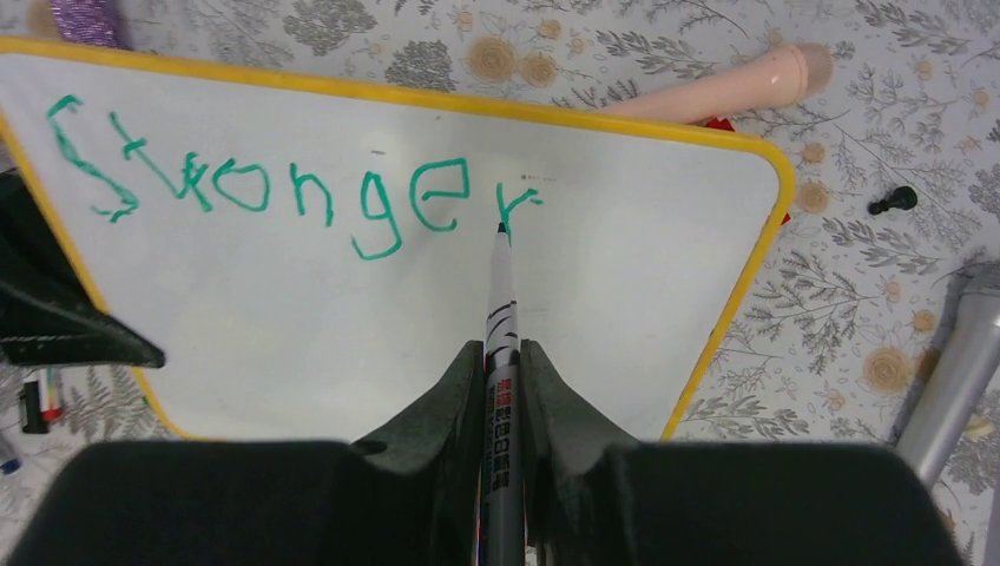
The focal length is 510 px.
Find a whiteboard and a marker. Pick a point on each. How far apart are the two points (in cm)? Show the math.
Whiteboard: at (293, 268), depth ~ 26.3 cm
Marker: at (501, 494), depth ~ 10.2 cm
Offset across the image ~ 12.1 cm
Depth offset = 26.3 - 10.2 = 16.1 cm
Total distance = sqrt(offset across the image**2 + depth offset**2) = sqrt(12.1**2 + 16.1**2) = 20.1 cm
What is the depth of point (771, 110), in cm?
43.9
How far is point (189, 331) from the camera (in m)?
0.302
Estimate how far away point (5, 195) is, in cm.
26.7
